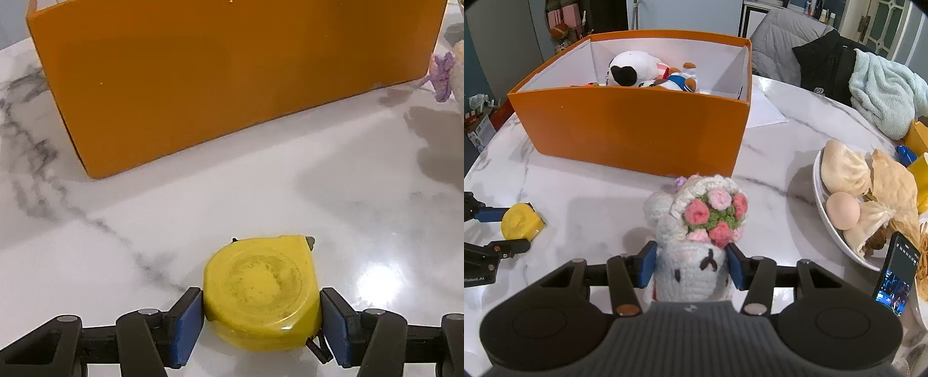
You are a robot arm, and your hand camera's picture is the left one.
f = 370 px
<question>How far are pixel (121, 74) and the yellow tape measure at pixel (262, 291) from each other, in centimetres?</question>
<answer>13.2 centimetres</answer>
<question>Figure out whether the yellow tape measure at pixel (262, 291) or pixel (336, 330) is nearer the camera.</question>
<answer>Pixel (336, 330)</answer>
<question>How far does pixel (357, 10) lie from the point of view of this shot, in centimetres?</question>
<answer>21.7 centimetres</answer>
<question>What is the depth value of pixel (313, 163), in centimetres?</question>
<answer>23.1 centimetres</answer>
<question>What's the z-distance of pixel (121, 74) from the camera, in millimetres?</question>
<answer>188 millimetres</answer>
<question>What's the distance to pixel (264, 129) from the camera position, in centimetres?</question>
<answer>25.6 centimetres</answer>
